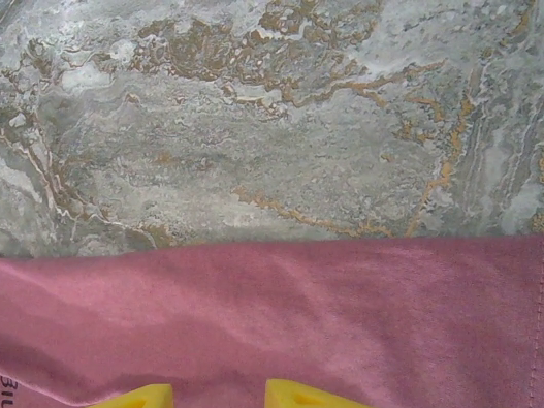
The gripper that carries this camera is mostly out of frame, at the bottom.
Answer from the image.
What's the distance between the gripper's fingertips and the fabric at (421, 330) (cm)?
approximately 8.6 cm
